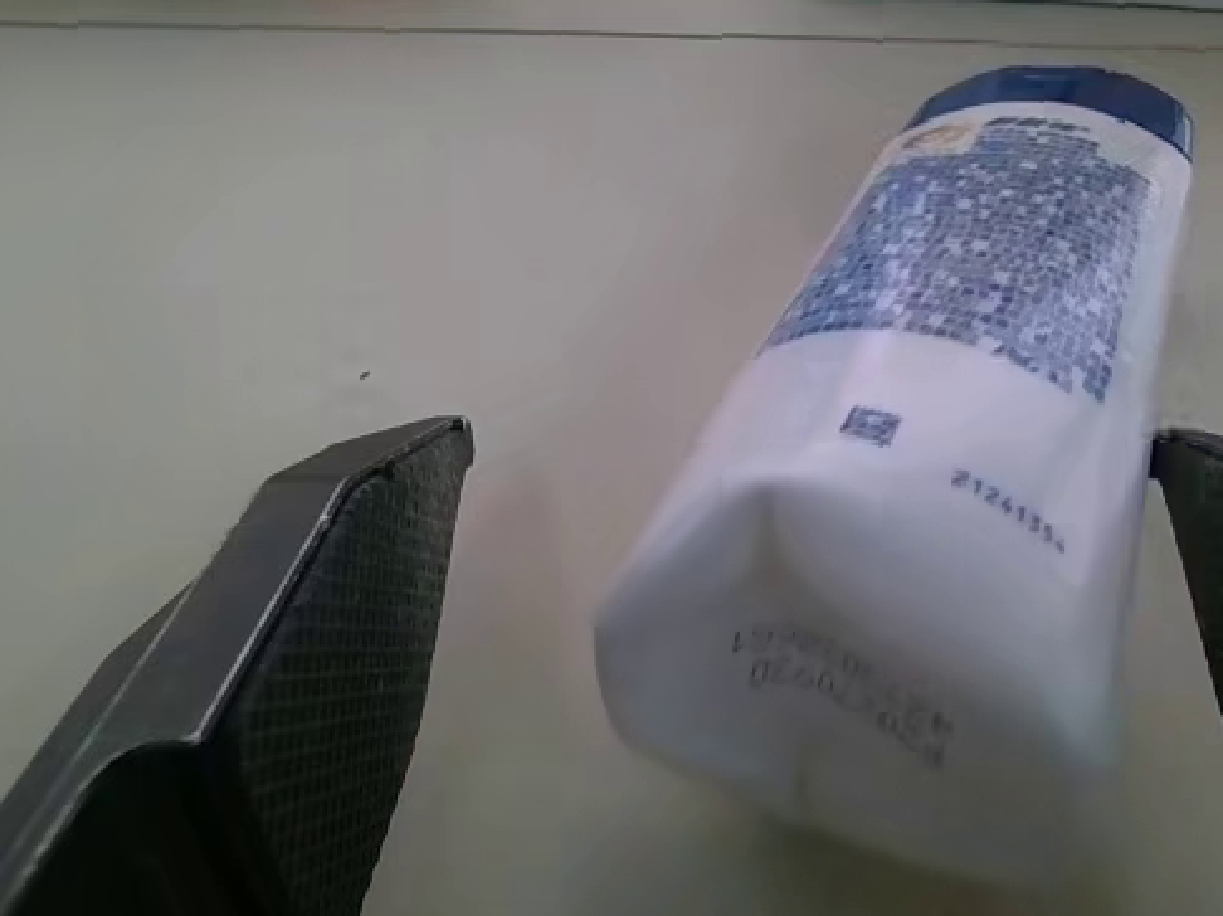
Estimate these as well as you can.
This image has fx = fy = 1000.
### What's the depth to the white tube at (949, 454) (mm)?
80

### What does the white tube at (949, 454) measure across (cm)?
3.6

